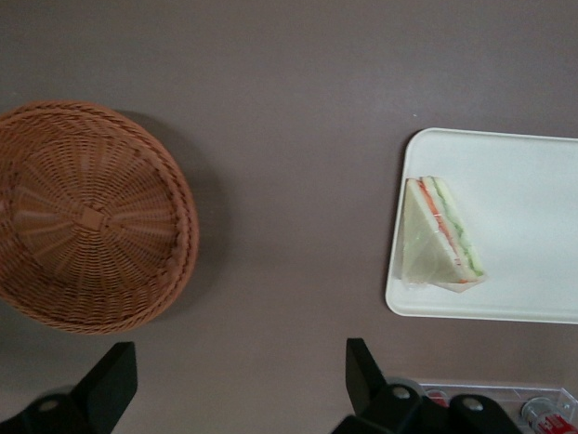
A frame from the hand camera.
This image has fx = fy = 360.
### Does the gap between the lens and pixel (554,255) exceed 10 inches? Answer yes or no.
Yes.

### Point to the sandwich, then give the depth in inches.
(439,235), 16.6 inches

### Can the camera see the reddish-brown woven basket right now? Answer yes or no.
Yes.

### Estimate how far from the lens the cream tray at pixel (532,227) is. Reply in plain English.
Approximately 19.6 inches.

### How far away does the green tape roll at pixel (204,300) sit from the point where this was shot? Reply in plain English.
I can't tell, because I don't see any green tape roll.

